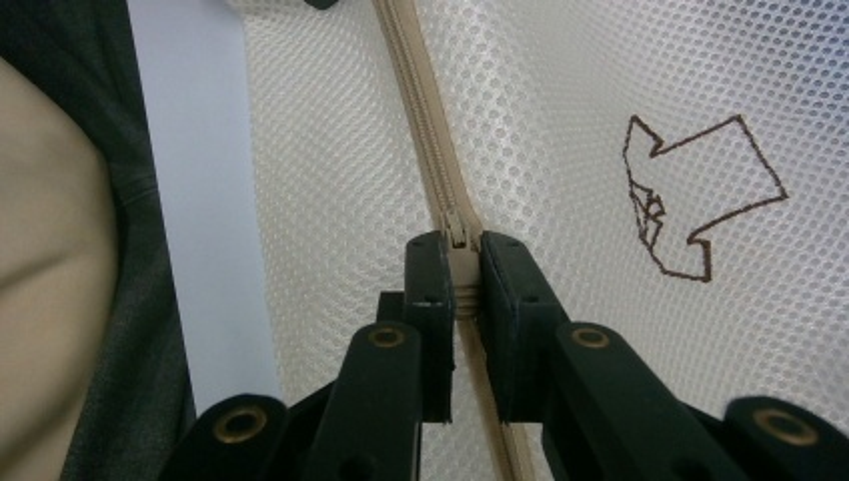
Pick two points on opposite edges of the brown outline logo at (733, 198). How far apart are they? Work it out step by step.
Physical size ~ 5.6 cm
Edges: (632, 200), (788, 197)
Apparent size = sqrt((788 - 632)**2 + (200 - 197)**2) = 156 px
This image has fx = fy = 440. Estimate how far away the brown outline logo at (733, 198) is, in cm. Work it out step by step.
Distance = focal length * physical size / apparent size = 440 * 5.6 / 156 = 15.8 cm
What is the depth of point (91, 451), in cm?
19.7
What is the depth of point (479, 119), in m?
0.125
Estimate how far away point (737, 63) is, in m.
0.161
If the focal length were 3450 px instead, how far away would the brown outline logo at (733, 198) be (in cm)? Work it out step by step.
Distance = focal length * physical size / apparent size = 3450 * 5.6 / 156 = 123.8 cm
